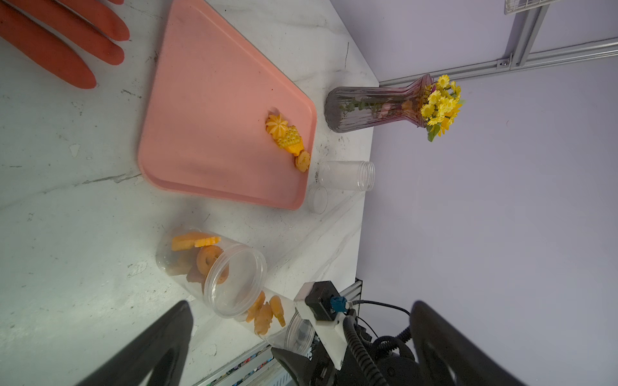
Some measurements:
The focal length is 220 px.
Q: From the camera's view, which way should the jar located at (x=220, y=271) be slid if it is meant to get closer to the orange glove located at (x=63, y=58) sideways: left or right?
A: Left
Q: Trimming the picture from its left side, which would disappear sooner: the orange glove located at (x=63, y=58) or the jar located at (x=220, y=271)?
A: The orange glove
